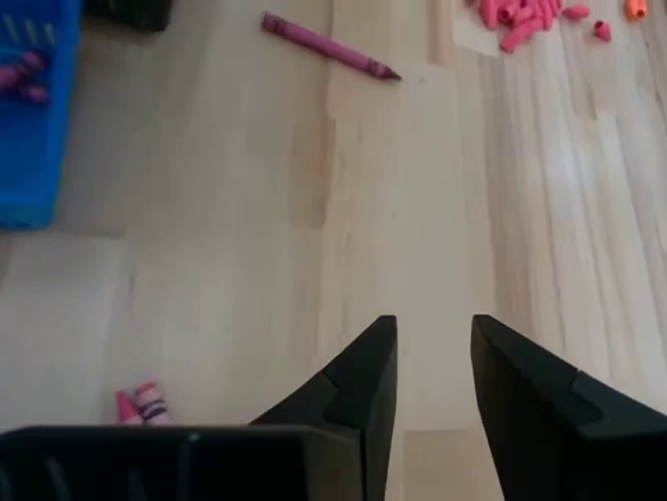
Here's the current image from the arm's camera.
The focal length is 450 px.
Input: Would tapping the slotted blue plastic tray near (11, 132) from the right move it closer to the middle of the image?
Output: no
Input: To bring the slotted blue plastic tray near (11, 132) to the middle of the view, should the image content be dragged right or left?
Output: right
